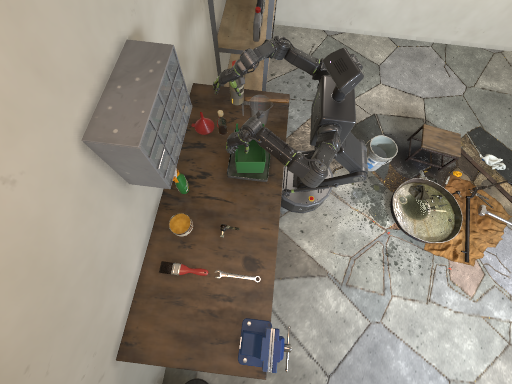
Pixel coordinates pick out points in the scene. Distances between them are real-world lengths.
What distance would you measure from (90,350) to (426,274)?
2.305 m

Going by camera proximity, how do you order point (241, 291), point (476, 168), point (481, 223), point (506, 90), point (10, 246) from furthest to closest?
1. point (506, 90)
2. point (476, 168)
3. point (481, 223)
4. point (241, 291)
5. point (10, 246)

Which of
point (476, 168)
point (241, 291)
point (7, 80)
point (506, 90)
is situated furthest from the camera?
point (506, 90)

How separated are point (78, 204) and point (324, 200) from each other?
1.752 m

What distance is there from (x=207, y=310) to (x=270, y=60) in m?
2.744

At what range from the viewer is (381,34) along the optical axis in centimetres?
306.3

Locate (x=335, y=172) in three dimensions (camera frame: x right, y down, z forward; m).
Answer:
(0.759, -0.186, 2.352)

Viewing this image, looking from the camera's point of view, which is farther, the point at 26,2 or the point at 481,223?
the point at 481,223

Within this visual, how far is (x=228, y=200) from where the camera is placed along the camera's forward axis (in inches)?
50.28

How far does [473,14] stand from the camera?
2.746m

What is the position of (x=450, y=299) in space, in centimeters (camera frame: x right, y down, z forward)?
(155.1, 85.7, 196.5)

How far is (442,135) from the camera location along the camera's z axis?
2238 millimetres

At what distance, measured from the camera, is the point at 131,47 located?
2.642 feet

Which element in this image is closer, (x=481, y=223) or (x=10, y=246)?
(x=10, y=246)

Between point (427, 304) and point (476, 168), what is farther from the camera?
point (476, 168)

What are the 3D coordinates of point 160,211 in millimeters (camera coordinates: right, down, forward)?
(-482, 98, 1243)

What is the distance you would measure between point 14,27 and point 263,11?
215.8 cm

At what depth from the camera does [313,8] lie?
9.446ft

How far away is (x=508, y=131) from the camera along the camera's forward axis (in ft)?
8.549

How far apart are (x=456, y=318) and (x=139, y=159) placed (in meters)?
2.488

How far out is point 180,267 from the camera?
113.1 centimetres

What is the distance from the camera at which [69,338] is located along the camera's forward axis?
2.373ft

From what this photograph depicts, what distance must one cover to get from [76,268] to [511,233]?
315.8 centimetres
